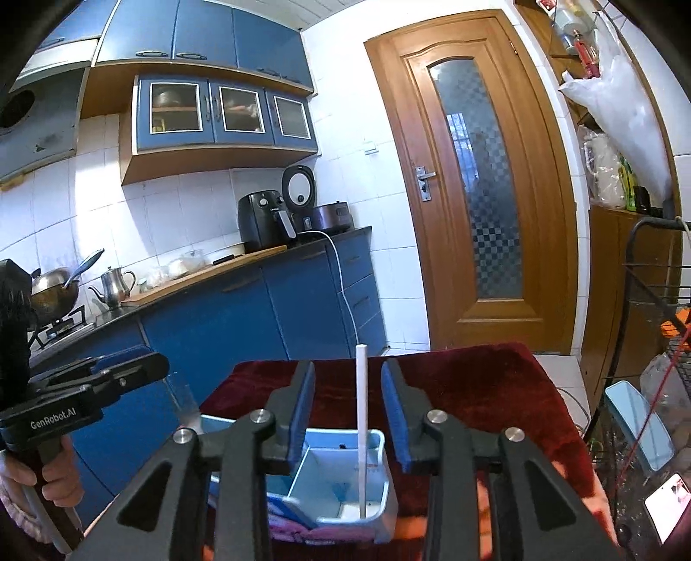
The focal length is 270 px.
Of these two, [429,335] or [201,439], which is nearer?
[201,439]

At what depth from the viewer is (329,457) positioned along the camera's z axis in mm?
189

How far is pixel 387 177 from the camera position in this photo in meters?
1.308

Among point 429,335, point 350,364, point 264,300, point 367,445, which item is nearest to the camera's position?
point 367,445

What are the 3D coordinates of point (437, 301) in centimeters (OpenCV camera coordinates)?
(49.5, 1.1, 138.8)

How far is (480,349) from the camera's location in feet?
1.336

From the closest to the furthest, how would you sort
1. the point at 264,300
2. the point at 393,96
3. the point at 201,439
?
the point at 201,439 → the point at 264,300 → the point at 393,96

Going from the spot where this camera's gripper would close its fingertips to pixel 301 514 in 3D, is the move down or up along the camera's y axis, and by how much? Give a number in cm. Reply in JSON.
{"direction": "down", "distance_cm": 10.6}

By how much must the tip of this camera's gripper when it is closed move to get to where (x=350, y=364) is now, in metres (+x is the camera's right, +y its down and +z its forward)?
(0.006, 0.081, 0.340)

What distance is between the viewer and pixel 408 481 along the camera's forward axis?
21.9cm

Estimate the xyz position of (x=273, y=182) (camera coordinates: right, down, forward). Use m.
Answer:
(-0.463, -0.743, 1.521)

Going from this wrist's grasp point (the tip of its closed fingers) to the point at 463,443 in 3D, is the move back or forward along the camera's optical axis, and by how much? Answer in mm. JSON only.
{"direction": "back", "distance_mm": 65}

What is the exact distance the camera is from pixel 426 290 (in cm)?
139.9

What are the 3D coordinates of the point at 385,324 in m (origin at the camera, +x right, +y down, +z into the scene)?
(0.249, 0.160, 1.659)

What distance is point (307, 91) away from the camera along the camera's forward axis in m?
1.247

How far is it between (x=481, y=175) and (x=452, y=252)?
42.1 cm

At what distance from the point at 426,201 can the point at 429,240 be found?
0.202m

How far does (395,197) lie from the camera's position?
4.366 ft

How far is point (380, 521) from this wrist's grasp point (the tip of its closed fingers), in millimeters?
124

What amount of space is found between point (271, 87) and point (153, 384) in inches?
59.31

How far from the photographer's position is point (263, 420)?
0.075 meters

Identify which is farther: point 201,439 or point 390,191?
point 390,191

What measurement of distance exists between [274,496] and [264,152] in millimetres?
1424

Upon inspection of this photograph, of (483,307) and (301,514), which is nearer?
(301,514)

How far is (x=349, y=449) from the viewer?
0.599 feet

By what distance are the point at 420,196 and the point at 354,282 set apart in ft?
1.862

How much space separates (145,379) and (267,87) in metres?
1.562
